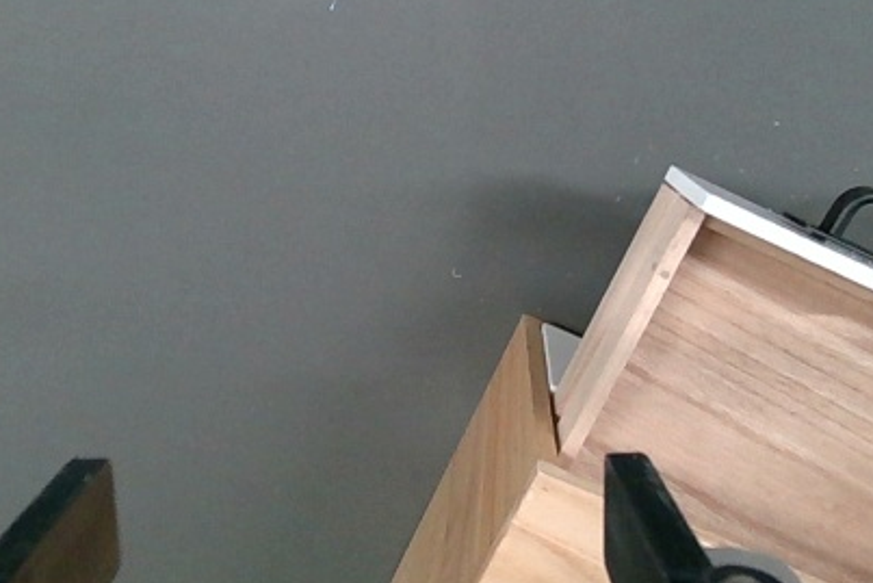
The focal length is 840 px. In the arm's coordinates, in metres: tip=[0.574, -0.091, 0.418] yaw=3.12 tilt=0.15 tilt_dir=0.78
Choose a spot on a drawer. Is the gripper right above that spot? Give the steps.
Drawer: at (843, 380)
Spot straight below the gripper: (465, 162)
Offset right in the picture: about 0.216 m
Offset up in the picture: about -0.106 m
Picture right, in the arm's axes = (cos(yaw), sin(yaw)) = (cos(3.12), sin(3.12)) = (-1.000, 0.022)
Picture up, in the arm's axes = (-sin(yaw), cos(yaw)) = (-0.022, -1.000)
Move = offset right * picture right + offset up * picture up = 0.216 * (-1.000, 0.022) + (-0.106) * (-0.022, -1.000) = (-0.214, 0.111) m
New position = tip + move = (0.574, -0.091) + (-0.214, 0.111) = (0.360, 0.020) m
Length of the move = sqrt((-0.214)^2 + 0.111^2) = 0.241 m
Lined up (within 0.02 m)? 0.241 >= 0.02, so no
